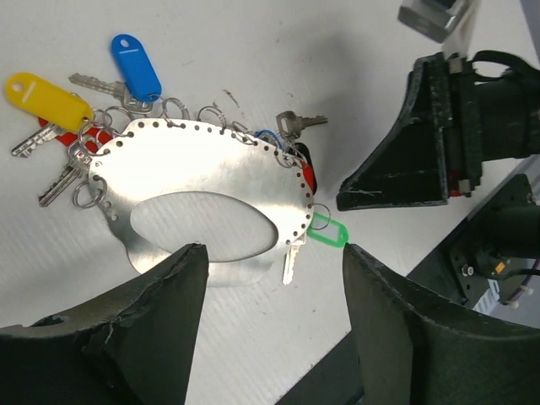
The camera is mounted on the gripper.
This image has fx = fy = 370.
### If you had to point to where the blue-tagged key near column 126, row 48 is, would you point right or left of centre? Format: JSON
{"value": "left"}

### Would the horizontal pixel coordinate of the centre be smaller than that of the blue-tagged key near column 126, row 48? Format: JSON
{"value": "no"}

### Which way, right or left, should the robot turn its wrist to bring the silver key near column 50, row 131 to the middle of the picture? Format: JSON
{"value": "left"}

